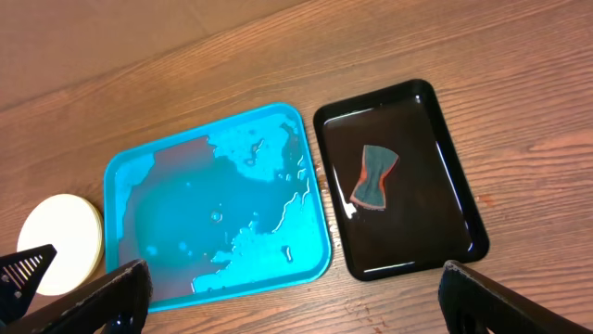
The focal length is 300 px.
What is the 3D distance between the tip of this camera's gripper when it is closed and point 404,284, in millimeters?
392

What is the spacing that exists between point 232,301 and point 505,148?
479mm

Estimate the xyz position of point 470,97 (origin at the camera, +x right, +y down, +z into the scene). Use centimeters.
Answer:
(27.6, -10.6, 46.6)

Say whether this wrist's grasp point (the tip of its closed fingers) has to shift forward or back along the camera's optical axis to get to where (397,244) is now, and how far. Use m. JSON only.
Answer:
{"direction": "forward", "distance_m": 0.345}

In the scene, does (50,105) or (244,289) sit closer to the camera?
(244,289)

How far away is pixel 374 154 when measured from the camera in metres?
0.48

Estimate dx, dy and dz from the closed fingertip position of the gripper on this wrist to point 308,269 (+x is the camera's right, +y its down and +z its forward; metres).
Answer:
(0.022, 0.125, 0.370)

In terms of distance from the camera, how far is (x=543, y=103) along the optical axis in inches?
17.22

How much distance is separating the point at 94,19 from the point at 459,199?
70.4cm

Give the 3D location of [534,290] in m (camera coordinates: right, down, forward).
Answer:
(0.313, 0.163, 0.388)

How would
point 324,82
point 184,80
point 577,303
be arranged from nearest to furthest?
1. point 577,303
2. point 324,82
3. point 184,80

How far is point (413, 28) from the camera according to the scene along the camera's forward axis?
0.52 metres

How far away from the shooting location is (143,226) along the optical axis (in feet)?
1.83

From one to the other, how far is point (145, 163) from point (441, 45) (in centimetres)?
58.3

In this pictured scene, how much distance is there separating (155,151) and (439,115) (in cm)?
51.6

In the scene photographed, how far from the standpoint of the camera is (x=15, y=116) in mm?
733

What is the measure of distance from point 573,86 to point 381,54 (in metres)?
0.28

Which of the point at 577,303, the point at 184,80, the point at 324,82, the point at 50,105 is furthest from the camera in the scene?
the point at 50,105

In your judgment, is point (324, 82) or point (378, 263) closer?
point (378, 263)

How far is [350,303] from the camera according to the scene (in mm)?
440

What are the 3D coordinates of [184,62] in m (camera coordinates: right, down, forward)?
(-0.230, -0.218, 0.633)

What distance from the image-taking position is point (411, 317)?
41.5 cm

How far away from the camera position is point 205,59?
2.036 ft

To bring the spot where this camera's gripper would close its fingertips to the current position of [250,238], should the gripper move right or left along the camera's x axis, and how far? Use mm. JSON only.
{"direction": "left", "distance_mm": 72}

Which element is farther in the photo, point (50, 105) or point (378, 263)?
point (50, 105)

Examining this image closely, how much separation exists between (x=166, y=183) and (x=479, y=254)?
0.53 metres

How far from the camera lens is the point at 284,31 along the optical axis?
58.7 centimetres
